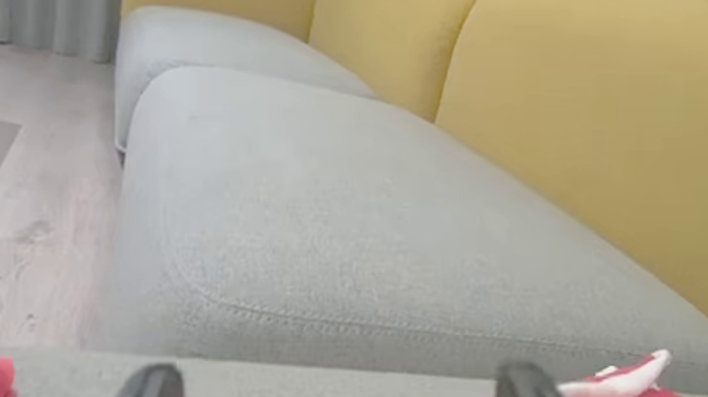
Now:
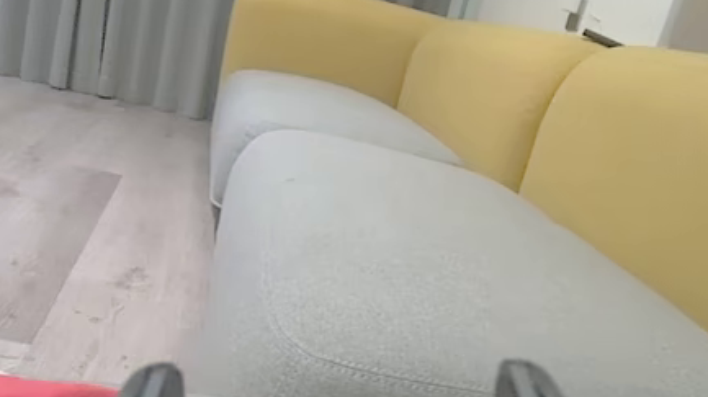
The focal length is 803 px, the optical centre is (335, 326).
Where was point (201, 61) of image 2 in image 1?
[101, 0]
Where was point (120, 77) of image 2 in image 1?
[14, 20]
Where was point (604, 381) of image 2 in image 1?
[520, 309]
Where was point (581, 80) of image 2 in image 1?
[491, 4]
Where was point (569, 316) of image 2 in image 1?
[484, 244]
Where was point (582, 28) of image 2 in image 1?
out of view
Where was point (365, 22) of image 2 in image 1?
out of view
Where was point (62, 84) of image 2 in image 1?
out of view
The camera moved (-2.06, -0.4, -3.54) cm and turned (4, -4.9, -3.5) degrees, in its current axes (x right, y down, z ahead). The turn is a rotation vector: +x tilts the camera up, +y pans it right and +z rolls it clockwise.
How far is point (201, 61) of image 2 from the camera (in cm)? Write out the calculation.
Match in image 1: (101, 0)
Lens distortion: small
Corrected for the turn = (101, 0) rotated by (-4, 4.9, 3.5) degrees = (196, 58)
Disparity in x = 196 - 201 = -5 px, too small to triangulate
Depth by eye ~ 347.4 cm
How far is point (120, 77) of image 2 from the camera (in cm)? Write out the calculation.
Match in image 1: (14, 20)
Lens distortion: small
Corrected for the turn = (14, 20) rotated by (-4, 4.9, 3.5) degrees = (114, 74)
Disparity in x = 114 - 120 = -6 px, too small to triangulate
Depth by eye ~ 344.7 cm
